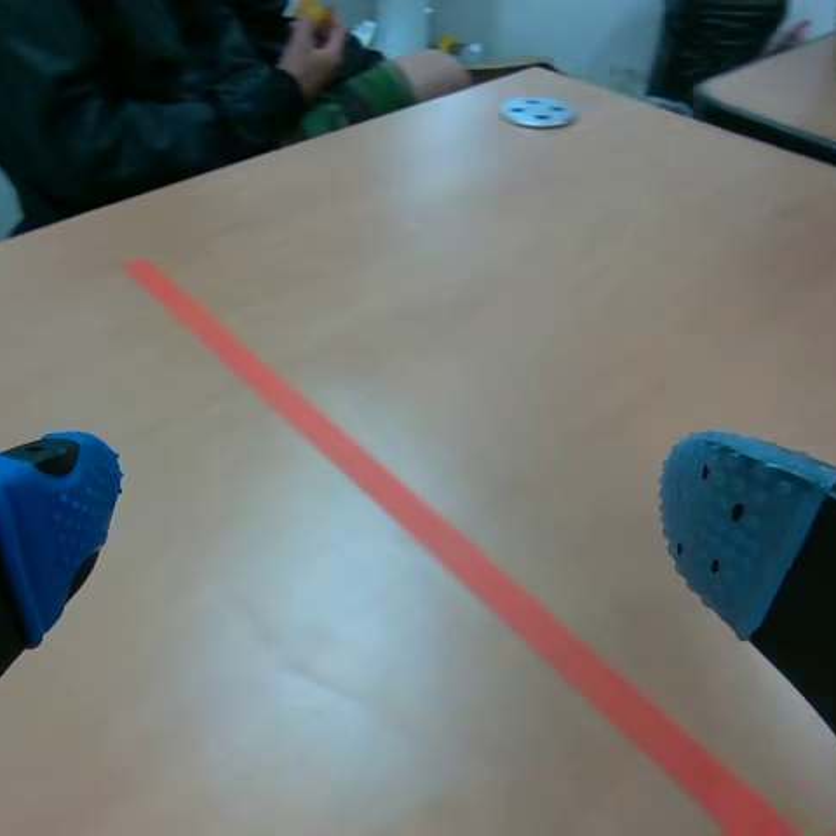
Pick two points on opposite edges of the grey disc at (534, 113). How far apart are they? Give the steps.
Physical size ≈ 7.5 cm
Edge pixels: (502, 113), (575, 113)
Size in pixels = 575 - 502 = 73 px
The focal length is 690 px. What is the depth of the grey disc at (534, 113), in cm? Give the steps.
Distance = focal length * physical size / size in pixels = 690 * 7.5 / 73 = 70.9 cm
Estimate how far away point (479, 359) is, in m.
0.41
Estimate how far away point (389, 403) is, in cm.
39.1
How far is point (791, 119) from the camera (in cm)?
71.2
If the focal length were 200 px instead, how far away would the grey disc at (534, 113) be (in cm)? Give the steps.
Distance = focal length * physical size / size in pixels = 200 * 7.5 / 73 = 20.5 cm
